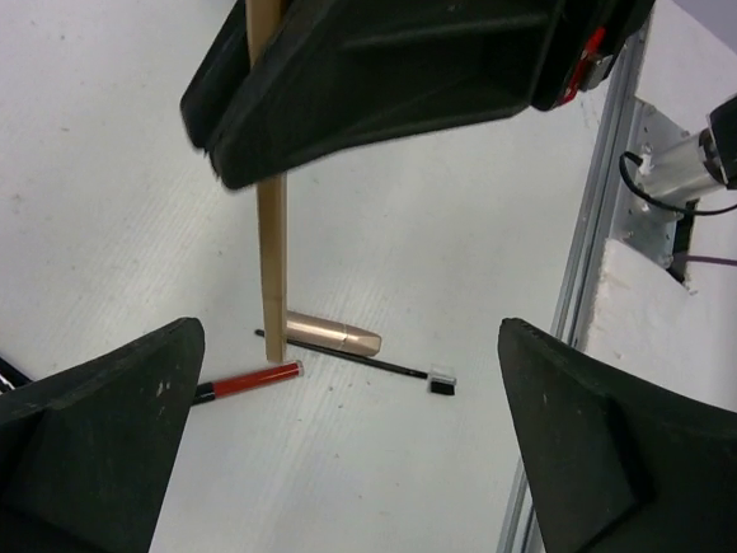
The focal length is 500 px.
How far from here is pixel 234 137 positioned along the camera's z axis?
0.099m

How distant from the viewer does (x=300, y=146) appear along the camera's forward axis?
10.9 centimetres

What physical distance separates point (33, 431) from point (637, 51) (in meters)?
0.744

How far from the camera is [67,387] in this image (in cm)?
9.1

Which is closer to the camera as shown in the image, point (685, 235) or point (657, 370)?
point (657, 370)

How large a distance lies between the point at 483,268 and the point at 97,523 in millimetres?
405

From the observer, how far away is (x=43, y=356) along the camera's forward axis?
314mm

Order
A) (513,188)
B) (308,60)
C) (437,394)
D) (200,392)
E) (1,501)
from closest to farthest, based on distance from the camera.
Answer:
(1,501) < (308,60) < (200,392) < (437,394) < (513,188)

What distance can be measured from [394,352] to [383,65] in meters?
0.320

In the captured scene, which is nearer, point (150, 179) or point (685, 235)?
point (150, 179)

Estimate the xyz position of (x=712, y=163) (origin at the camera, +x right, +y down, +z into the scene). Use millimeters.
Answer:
(340, -112, 485)

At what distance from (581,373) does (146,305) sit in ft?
1.035

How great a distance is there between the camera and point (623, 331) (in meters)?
0.507

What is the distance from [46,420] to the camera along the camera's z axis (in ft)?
0.257

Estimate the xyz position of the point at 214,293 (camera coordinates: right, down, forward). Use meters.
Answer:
(-0.113, 0.012, 0.364)

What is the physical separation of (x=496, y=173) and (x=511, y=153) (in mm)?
34

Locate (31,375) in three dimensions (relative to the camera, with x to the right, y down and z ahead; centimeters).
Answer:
(-21.3, 6.3, 31.0)

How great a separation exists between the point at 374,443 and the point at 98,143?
11.92 inches

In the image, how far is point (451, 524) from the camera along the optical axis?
15.64 inches

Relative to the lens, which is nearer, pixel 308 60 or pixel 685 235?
pixel 308 60

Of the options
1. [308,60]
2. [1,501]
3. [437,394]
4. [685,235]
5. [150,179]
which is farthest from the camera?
[685,235]

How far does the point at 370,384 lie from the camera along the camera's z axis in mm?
396

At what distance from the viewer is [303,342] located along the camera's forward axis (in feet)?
1.225
